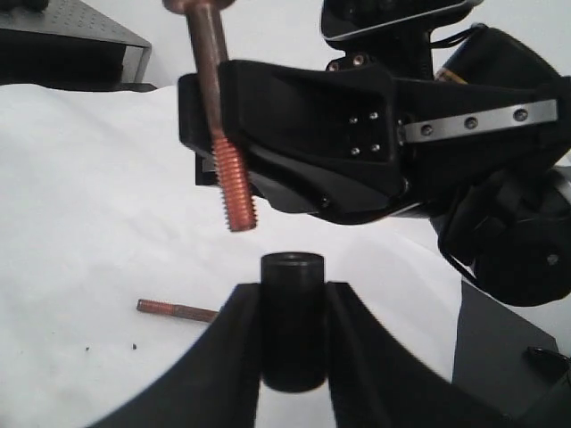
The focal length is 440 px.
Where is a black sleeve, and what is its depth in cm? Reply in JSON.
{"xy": [293, 275], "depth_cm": 10.7}
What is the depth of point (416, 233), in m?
0.693
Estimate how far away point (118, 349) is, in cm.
29.9
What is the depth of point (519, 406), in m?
0.440
